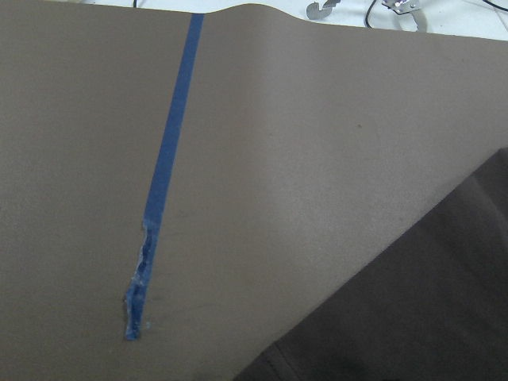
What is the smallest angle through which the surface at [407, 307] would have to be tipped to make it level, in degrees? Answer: 0
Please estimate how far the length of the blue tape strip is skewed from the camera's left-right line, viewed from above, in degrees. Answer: 88
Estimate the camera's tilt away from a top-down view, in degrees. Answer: 34
